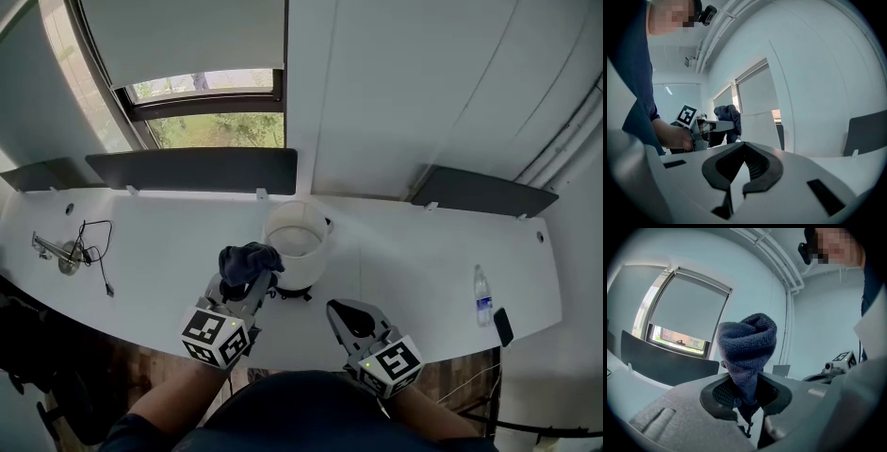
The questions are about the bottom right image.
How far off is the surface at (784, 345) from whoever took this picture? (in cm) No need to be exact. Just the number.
104
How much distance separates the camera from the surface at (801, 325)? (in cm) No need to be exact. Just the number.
105
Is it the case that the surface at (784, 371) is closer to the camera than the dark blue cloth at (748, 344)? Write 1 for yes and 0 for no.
0
